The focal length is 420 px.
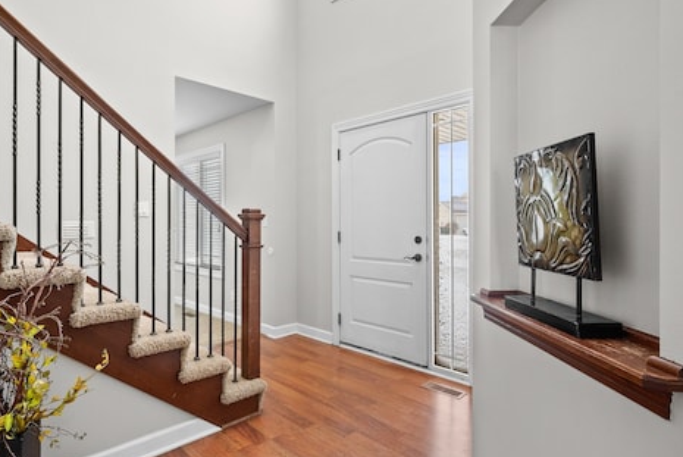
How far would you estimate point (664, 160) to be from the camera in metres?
0.85

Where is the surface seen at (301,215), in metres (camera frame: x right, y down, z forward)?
(-0.43, -0.15, 4.38)

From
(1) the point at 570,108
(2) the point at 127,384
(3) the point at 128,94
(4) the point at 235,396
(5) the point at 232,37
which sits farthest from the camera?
(5) the point at 232,37

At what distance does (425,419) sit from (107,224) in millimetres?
2560

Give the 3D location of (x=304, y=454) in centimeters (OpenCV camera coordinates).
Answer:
(-20, 116, 221)

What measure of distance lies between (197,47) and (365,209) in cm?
204

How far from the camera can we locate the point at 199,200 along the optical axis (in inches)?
90.3

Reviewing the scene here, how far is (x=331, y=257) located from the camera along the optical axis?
13.4 feet

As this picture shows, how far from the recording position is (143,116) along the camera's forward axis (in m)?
3.18

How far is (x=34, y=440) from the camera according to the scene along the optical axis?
4.71ft

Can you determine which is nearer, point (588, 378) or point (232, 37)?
point (588, 378)

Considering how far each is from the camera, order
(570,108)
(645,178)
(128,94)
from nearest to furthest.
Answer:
(645,178) → (570,108) → (128,94)

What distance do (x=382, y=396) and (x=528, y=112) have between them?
2.12m

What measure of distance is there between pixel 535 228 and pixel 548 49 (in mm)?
632

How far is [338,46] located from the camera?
3.99 meters

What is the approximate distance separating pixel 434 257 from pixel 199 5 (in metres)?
2.94

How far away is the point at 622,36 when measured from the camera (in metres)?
1.14

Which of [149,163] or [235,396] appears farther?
[149,163]

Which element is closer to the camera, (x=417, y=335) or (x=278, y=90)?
(x=417, y=335)

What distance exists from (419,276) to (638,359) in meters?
2.47

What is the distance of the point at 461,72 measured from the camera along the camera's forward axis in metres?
3.08

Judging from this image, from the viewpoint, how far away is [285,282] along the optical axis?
436cm

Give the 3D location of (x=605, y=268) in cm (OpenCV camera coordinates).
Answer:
(74, 11, 122)
